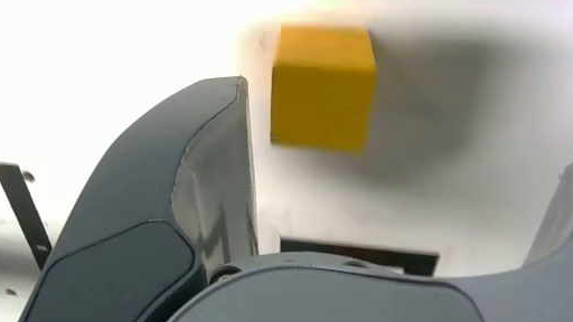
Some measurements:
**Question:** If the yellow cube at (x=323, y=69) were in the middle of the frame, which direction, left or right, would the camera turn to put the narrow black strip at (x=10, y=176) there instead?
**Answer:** left

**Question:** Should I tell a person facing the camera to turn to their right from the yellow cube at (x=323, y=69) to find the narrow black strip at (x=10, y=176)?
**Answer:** yes

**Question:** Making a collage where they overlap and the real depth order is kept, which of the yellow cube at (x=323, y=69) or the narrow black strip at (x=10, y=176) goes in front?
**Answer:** the yellow cube

